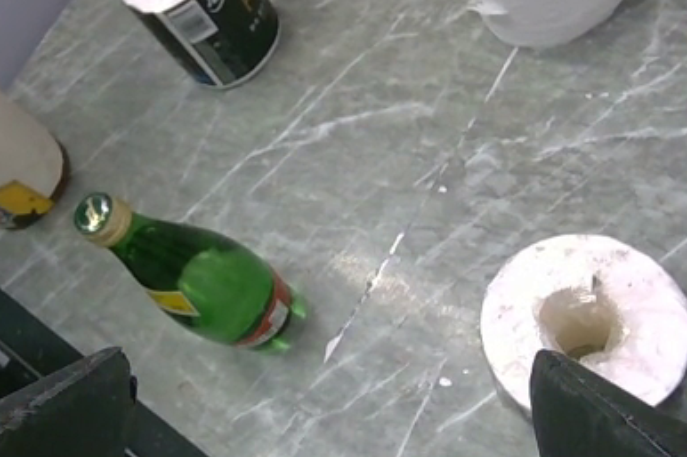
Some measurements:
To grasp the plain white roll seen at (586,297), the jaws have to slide right.
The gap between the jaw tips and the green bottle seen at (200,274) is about 294 millimeters.
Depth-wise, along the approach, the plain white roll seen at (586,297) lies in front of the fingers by 133 millimeters.
